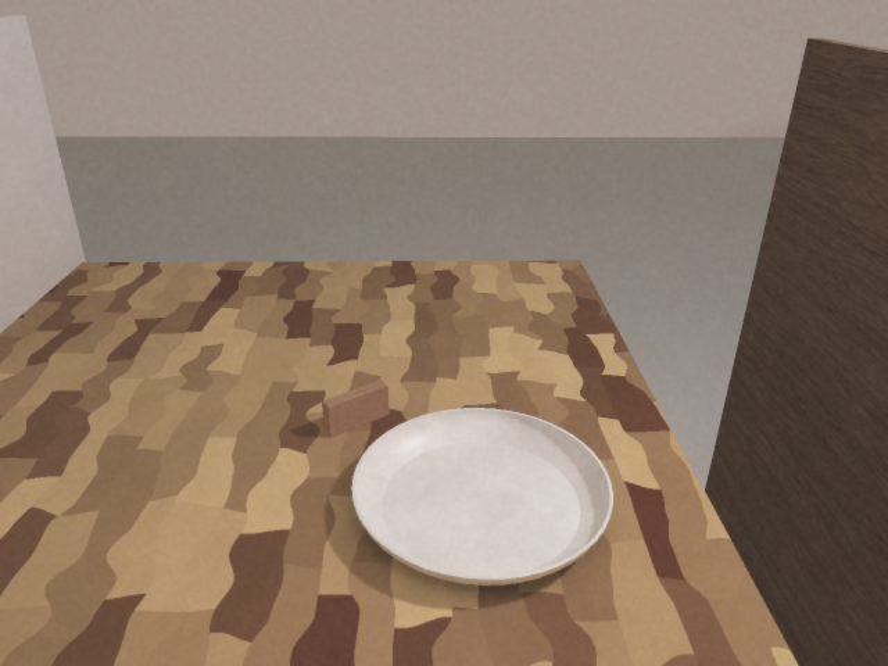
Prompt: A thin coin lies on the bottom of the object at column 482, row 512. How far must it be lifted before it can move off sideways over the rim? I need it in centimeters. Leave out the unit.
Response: 2.5

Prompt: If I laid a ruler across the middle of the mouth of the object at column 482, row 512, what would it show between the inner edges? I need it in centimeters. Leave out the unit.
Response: 22.1

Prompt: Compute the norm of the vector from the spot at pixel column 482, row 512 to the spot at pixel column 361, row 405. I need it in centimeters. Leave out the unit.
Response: 18.2

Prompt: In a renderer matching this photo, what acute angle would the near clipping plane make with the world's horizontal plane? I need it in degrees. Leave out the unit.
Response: 62

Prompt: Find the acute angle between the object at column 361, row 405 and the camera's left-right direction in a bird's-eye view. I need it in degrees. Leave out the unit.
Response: 37

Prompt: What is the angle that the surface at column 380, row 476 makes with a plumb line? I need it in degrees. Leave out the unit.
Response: 55

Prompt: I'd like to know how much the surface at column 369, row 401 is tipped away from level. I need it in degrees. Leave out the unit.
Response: 90

